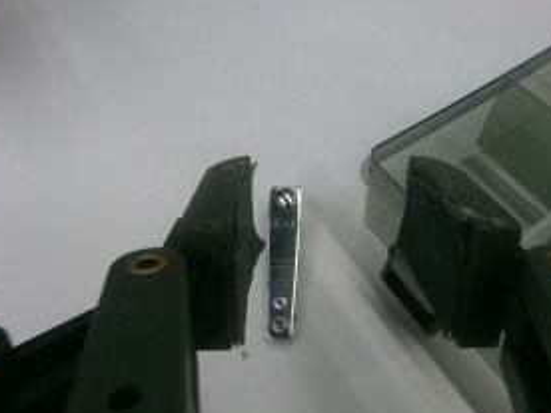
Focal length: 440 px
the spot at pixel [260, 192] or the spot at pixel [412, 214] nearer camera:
spot at pixel [412, 214]
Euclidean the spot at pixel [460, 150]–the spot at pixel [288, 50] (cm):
10.5
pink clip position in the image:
no pink clip in view
